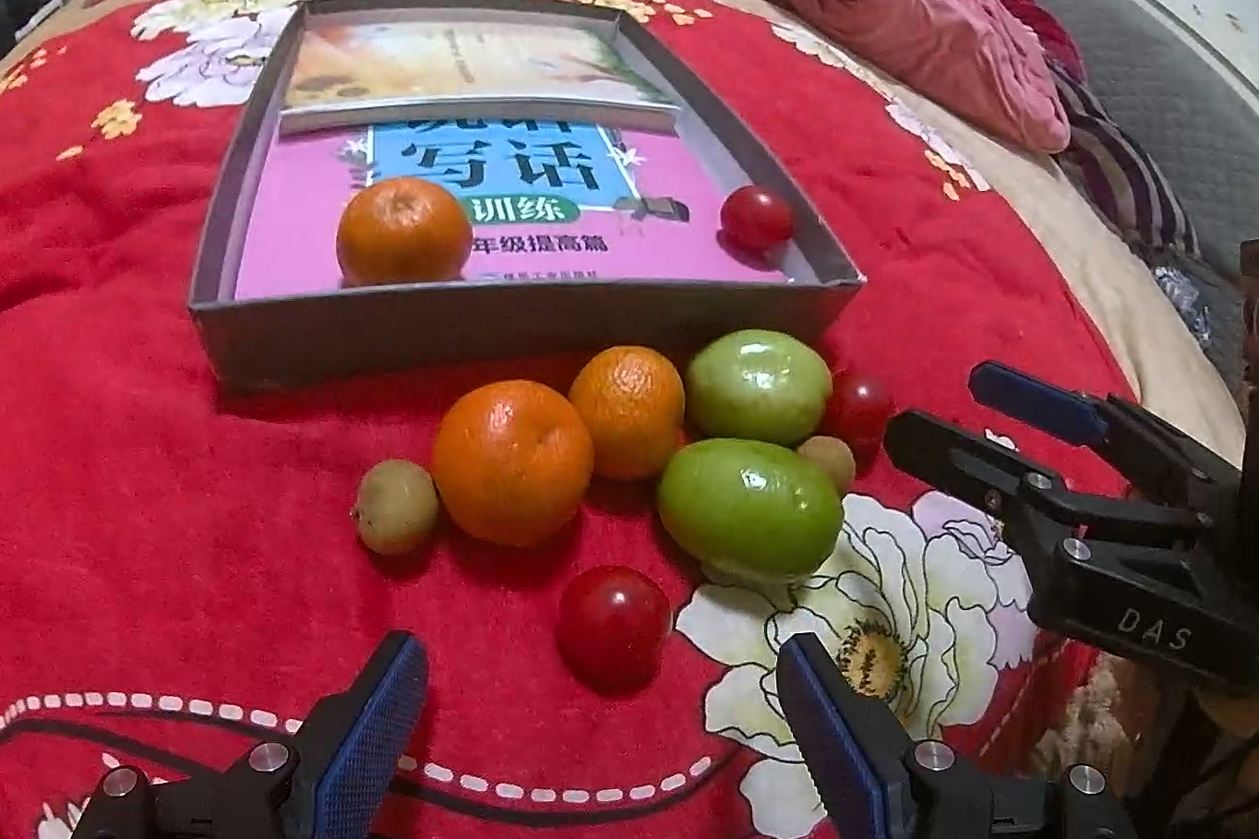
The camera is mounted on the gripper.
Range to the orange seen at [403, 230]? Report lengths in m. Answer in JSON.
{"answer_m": 0.14}
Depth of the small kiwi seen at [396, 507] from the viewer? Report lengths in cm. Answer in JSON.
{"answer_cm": 13}
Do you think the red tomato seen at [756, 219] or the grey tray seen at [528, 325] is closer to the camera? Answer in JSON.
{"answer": "grey tray"}
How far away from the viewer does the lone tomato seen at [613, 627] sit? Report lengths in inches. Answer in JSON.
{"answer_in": 5}
